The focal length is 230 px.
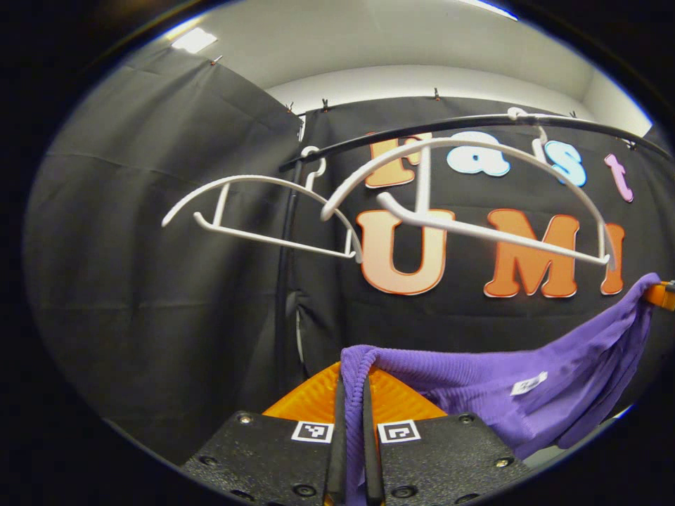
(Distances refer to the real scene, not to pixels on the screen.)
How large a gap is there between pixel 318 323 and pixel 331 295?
5.77 inches

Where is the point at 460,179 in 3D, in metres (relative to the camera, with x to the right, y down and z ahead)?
(0.405, -0.284, 0.635)

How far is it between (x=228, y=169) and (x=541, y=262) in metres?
1.097

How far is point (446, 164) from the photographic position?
66.0cm

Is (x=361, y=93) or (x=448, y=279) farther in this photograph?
(x=361, y=93)

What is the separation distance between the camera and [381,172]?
2.451 ft

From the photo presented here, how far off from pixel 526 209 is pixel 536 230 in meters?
0.088

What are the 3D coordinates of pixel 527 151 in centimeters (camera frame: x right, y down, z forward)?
(71.3, -45.5, 53.9)

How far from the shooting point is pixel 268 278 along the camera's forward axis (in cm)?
76.6

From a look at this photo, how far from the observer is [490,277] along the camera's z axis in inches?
23.34

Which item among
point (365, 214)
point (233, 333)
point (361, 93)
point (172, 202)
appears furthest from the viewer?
point (361, 93)

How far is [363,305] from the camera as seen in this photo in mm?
773

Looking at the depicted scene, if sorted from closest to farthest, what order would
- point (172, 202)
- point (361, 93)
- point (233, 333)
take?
point (172, 202) < point (233, 333) < point (361, 93)

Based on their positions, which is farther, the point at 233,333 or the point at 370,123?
the point at 370,123

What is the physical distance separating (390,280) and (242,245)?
19.81 inches

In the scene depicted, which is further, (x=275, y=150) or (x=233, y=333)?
(x=275, y=150)

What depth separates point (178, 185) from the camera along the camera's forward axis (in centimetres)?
48.8

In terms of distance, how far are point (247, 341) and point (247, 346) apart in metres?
0.023

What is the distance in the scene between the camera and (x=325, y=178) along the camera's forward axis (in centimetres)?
88.8

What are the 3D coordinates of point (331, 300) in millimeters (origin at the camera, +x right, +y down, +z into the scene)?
(-25, 207, 846)

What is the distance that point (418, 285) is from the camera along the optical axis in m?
0.682

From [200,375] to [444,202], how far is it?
968 mm

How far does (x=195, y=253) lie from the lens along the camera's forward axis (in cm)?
53.4
